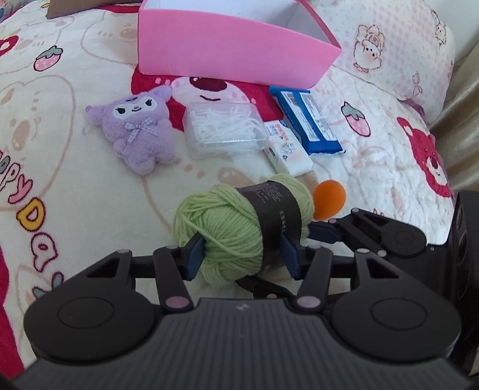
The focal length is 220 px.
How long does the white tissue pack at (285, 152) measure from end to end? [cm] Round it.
8 centimeters.

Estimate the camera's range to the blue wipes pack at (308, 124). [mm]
Close to 295 millimeters.

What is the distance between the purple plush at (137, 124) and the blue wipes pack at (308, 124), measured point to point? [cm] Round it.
22 centimeters

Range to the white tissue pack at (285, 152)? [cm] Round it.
About 26 centimeters.

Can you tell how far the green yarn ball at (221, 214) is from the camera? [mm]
Depth: 145 millimeters.

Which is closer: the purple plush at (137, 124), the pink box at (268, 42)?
Should be the purple plush.

